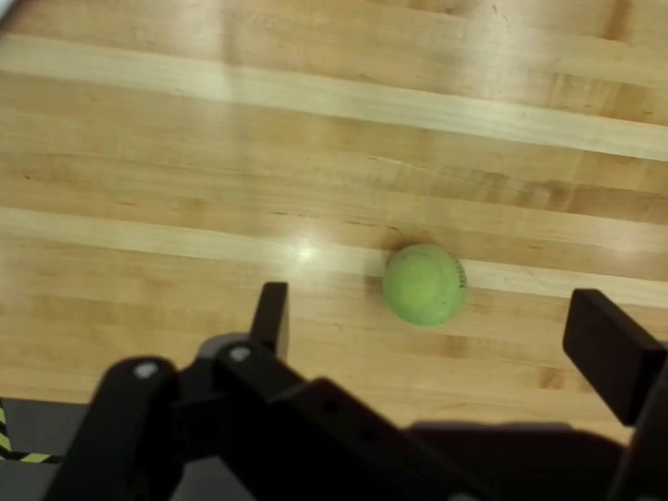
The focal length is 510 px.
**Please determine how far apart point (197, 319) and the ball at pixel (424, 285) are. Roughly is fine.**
Approximately 20 centimeters

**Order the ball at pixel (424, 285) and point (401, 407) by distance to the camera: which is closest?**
The ball at pixel (424, 285)

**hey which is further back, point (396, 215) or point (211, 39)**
Point (396, 215)

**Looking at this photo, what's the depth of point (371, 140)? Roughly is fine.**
Approximately 38 centimeters

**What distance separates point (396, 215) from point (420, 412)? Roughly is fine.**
Approximately 22 centimeters

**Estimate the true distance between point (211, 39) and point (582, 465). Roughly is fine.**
Approximately 35 centimeters

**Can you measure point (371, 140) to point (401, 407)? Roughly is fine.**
Approximately 27 centimeters

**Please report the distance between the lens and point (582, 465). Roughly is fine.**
Approximately 9 centimeters

